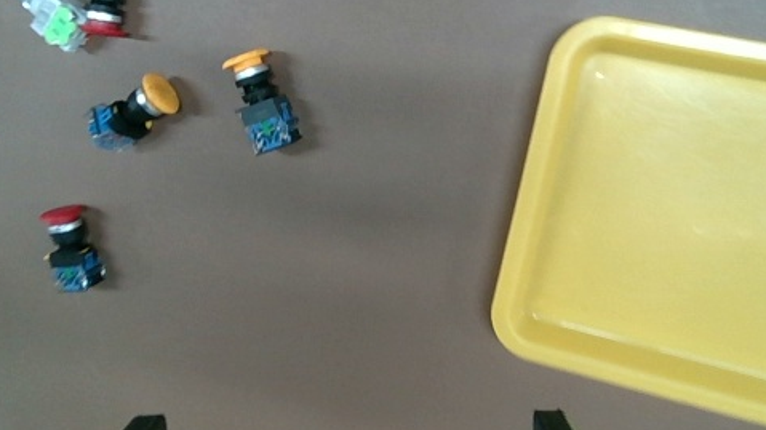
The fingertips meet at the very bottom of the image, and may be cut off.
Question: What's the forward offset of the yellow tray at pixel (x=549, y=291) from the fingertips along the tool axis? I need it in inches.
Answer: 12.9 in in the pointing direction.

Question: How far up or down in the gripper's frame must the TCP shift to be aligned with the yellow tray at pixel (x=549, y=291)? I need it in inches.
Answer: It's 2.1 in down in the gripper's frame.

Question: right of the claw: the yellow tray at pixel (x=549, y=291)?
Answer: Yes

